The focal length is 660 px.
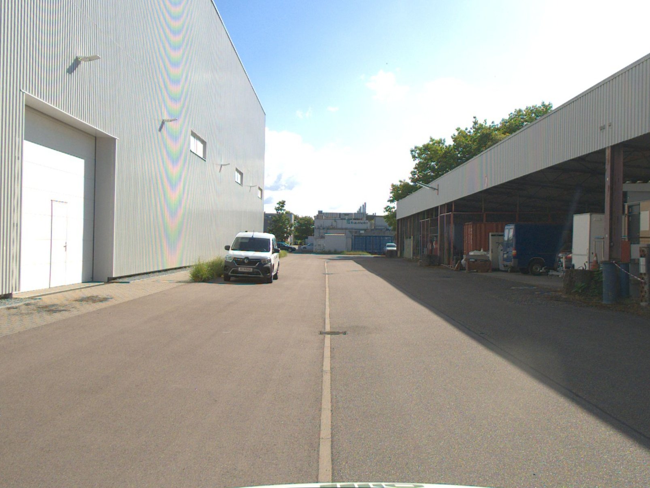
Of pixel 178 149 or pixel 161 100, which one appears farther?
pixel 178 149

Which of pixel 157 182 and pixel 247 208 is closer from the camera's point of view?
pixel 157 182

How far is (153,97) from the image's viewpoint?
25.4 metres

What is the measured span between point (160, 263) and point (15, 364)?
1948cm

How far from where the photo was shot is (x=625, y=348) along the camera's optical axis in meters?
9.25

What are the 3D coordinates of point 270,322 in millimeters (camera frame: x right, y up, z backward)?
(-1078, -1480, -12983)

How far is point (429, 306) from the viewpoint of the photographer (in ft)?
52.4

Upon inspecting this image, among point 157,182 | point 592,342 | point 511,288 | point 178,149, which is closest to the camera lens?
point 592,342

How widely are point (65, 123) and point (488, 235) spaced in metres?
25.3

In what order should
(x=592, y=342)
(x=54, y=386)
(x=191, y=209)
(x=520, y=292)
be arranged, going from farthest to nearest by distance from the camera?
(x=191, y=209)
(x=520, y=292)
(x=592, y=342)
(x=54, y=386)

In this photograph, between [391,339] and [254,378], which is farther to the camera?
[391,339]

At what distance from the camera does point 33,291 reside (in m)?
16.8

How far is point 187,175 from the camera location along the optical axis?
3169 centimetres

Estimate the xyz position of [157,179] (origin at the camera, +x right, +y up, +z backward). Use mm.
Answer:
(-6665, 2428, -26136)

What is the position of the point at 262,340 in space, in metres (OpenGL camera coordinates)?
(-1.00, -1.47, -10.57)

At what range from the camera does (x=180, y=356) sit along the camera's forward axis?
8.76 meters

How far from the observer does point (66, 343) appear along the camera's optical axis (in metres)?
9.43

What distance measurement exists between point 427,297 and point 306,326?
670 centimetres

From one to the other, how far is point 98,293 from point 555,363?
1268 cm

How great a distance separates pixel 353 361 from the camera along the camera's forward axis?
29.3ft

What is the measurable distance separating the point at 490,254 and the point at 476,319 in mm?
23028

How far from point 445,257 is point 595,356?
3355cm

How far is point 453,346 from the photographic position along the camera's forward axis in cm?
975
